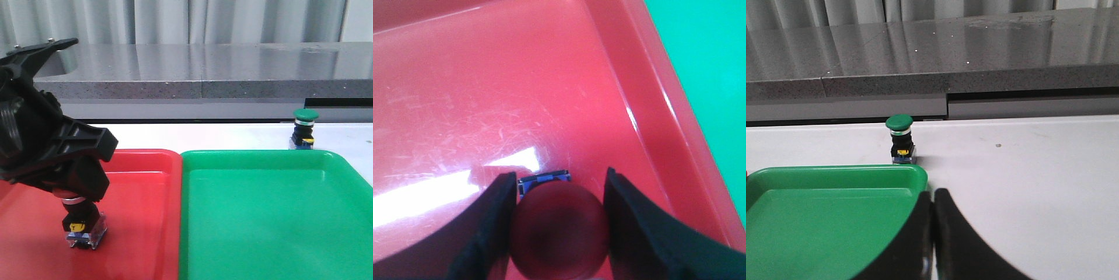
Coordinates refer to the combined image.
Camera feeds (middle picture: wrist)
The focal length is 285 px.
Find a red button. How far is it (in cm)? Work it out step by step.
Location: (560, 229)
Edge pixels: (510, 230), (609, 230)
Apparent span = 609 - 510 = 99 px
Real span ≈ 3.6 cm
Distance from the camera = focal length * real span / apparent span = 285 * 3.6 / 99 = 10.4 cm
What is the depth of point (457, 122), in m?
0.173
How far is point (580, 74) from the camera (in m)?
0.191
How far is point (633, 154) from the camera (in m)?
0.186
